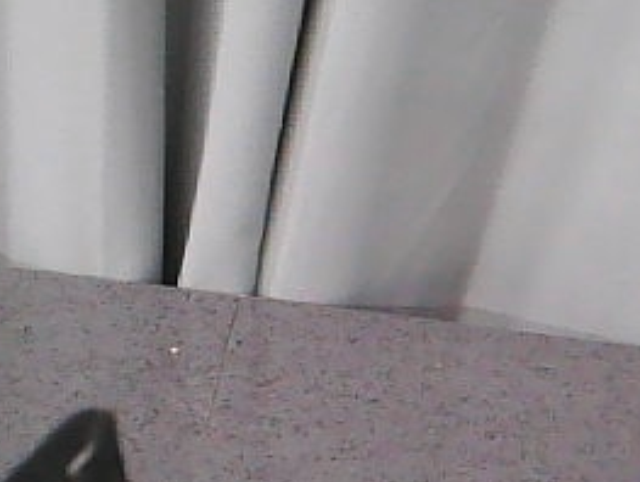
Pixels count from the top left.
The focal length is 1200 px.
Using depth, how far is pixel (113, 266) from pixel (142, 23)?
1. 5.8 inches
2. 9.8 inches
-> 1.
Using depth, how far is pixel (456, 466) from pixel (212, 441)?
1. 31.3 inches
2. 16.4 inches
3. 8.6 inches
4. 4.5 inches
-> 4.
Using depth, how far is pixel (74, 429) from pixel (154, 283)?
1. 11.3 inches
2. 22.2 inches
-> 2.
is pixel (456, 466) nearer to camera compared to pixel (154, 283)
1. Yes
2. No
-> 1.
Tell which is farther away: pixel (212, 441) or pixel (108, 434).
1. pixel (108, 434)
2. pixel (212, 441)
-> 2.
What's the distance to pixel (74, 429) from the camera position?
1. 4.3 inches
2. 2.4 inches
-> 1.
If you measured from the camera, would pixel (142, 23) or pixel (113, 266) be closer?
1. pixel (113, 266)
2. pixel (142, 23)
-> 2.
